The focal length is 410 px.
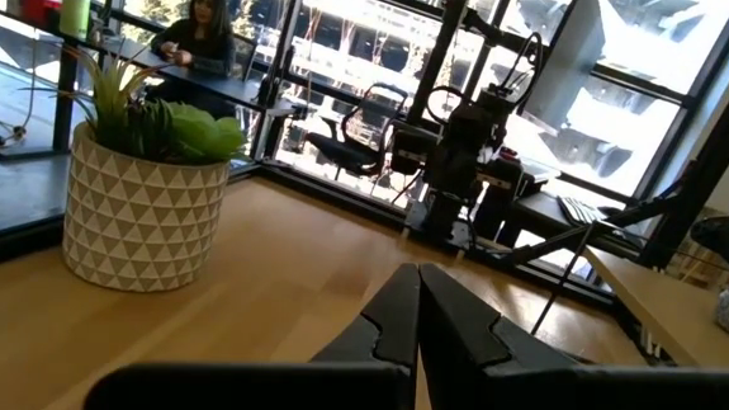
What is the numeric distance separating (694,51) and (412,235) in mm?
3287

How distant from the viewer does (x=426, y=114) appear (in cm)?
127.9

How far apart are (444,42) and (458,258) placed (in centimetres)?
72.6

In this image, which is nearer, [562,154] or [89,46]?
[89,46]

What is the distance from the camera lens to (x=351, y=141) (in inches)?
128.72

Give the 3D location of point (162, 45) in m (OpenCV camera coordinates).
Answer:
(-1.276, -1.012, 2.632)

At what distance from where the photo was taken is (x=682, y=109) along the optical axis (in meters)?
2.956

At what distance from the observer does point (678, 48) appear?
2.870m

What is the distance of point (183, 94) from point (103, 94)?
248.2 centimetres

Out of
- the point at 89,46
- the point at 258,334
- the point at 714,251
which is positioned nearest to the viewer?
the point at 258,334

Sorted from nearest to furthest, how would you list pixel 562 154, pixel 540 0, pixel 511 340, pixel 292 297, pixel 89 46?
pixel 511 340
pixel 292 297
pixel 89 46
pixel 540 0
pixel 562 154

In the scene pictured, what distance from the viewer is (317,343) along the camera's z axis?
393 millimetres

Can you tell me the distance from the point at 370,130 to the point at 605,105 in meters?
1.866

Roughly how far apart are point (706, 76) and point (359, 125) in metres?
2.579

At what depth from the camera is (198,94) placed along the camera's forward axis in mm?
2527

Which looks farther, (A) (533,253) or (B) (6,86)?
(B) (6,86)

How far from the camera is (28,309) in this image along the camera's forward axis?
1.042 ft

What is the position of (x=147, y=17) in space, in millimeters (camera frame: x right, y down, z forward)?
(-1837, -1591, 3525)

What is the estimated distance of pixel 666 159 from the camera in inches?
120.24

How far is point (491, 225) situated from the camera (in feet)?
3.753

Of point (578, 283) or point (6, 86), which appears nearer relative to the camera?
point (578, 283)

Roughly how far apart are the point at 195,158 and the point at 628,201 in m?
3.663

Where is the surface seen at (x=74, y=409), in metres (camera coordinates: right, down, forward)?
(-0.181, 0.127, 0.257)
